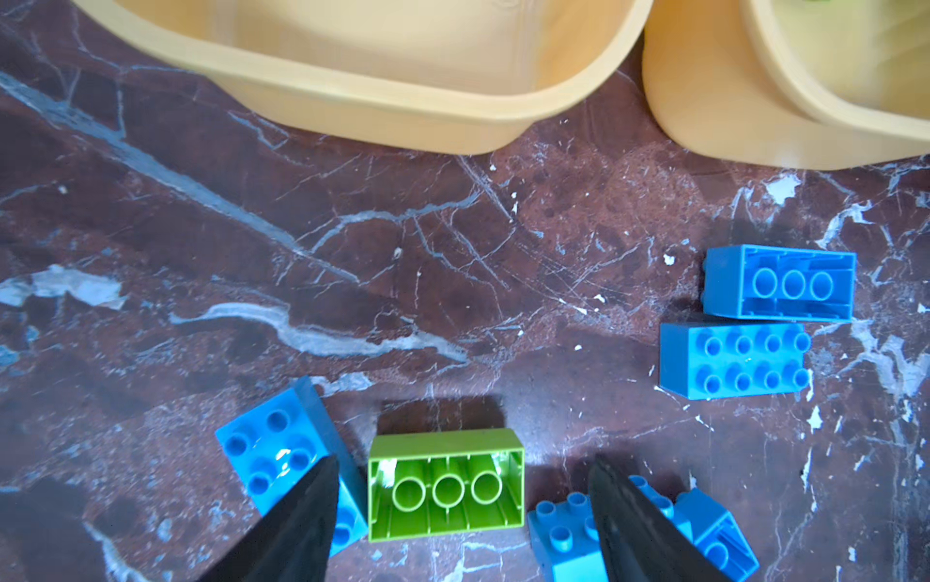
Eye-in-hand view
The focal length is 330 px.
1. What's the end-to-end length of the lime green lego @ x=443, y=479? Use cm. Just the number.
6.3
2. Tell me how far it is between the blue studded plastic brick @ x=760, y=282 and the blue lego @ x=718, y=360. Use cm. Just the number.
4.2
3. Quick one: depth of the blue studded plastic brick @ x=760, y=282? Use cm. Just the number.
15.7
